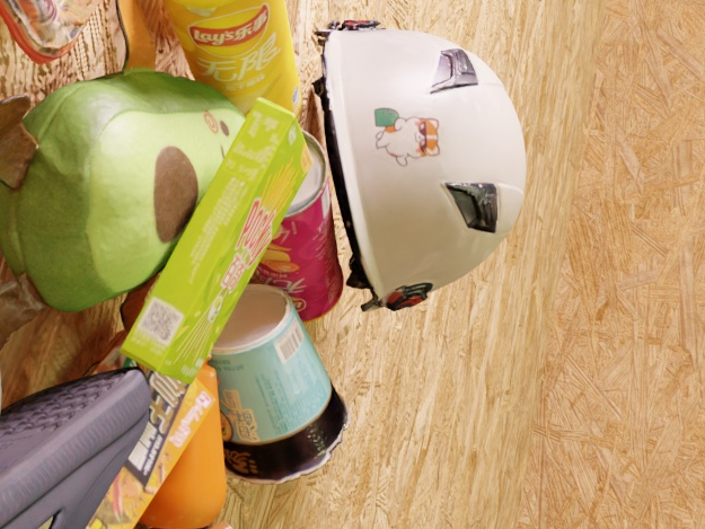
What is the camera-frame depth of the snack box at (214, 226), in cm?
58.2
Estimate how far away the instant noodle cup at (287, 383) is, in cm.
77.2
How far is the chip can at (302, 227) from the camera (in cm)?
76.0
